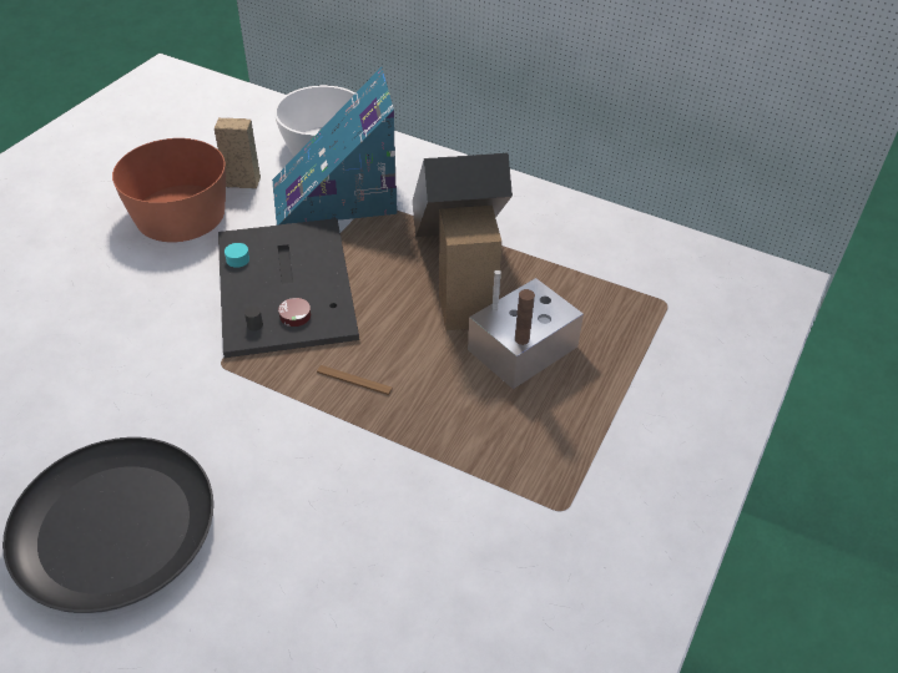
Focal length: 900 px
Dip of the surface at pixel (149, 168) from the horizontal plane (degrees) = 80°
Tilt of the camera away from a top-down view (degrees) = 44°
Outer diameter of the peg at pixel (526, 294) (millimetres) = 16mm
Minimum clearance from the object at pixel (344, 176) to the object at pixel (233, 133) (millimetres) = 16mm
